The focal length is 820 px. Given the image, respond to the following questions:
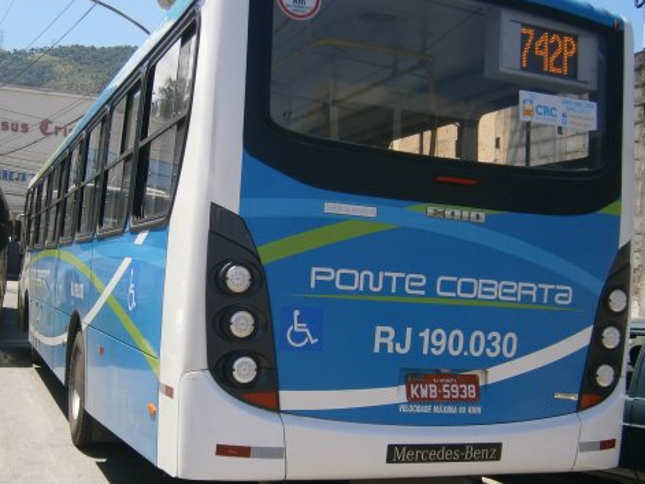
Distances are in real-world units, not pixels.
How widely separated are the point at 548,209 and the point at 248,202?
1712mm

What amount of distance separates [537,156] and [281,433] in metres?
2.10

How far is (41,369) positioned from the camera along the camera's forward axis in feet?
39.1

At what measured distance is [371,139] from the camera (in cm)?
421

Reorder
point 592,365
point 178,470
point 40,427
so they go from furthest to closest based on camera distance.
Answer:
1. point 40,427
2. point 592,365
3. point 178,470

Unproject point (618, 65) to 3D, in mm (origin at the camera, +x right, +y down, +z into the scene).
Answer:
(1716, -1025, 4803)

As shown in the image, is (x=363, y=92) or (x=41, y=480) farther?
(x=41, y=480)

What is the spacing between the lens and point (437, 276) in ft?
13.7

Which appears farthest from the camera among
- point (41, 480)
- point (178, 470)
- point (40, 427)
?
point (40, 427)

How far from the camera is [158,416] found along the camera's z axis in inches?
160

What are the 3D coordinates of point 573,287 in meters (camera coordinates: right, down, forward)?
(1.37, 0.25, 4.49)

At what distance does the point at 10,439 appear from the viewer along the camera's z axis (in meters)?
7.42

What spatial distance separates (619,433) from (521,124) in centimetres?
180

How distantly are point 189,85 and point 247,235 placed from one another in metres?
0.90

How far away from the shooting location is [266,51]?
3.99 m

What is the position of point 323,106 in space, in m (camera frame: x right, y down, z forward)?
(0.01, -0.68, 4.13)

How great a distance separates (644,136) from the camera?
11028mm

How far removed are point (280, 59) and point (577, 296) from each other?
205cm

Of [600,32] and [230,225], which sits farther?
[600,32]

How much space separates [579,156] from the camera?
4.74 meters

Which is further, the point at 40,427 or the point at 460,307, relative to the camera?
the point at 40,427

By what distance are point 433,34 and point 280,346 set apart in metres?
1.85

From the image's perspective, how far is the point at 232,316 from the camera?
3766 millimetres
